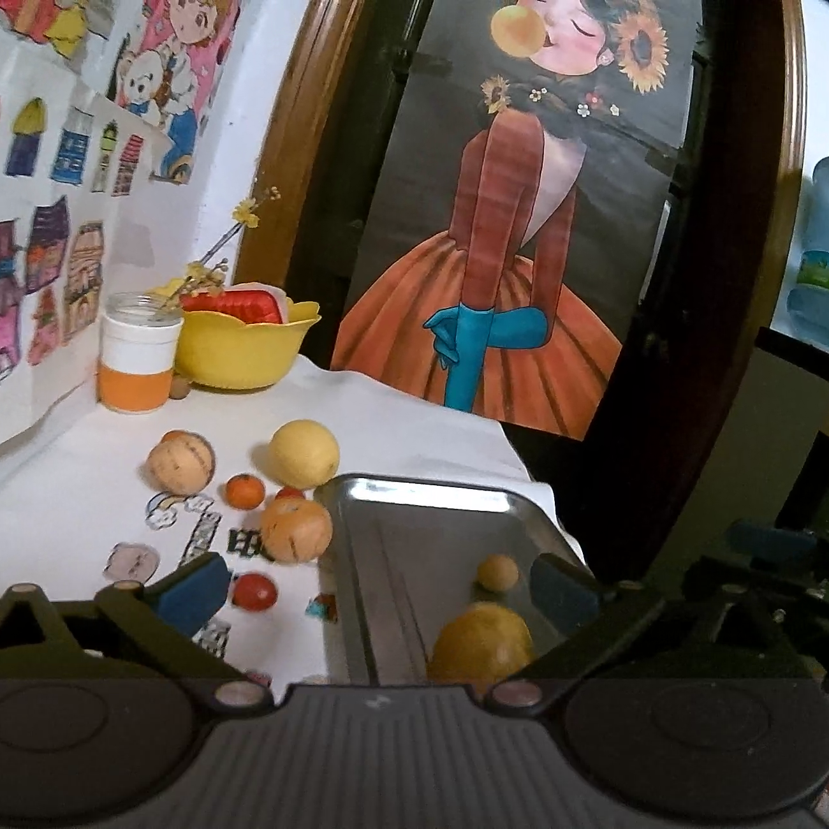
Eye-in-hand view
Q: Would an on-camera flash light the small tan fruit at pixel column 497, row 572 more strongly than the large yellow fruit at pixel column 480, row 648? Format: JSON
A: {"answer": "no"}
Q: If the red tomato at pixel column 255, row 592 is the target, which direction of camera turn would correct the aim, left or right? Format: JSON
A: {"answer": "left"}
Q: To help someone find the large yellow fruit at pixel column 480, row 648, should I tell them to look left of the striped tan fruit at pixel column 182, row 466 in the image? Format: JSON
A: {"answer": "no"}
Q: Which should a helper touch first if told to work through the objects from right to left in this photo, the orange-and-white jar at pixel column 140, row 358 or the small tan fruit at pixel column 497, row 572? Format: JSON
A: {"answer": "the small tan fruit"}
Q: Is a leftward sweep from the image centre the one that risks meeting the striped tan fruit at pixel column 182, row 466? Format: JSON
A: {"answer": "yes"}
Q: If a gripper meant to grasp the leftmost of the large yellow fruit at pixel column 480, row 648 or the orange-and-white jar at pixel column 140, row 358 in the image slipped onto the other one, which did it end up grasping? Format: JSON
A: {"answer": "the large yellow fruit"}
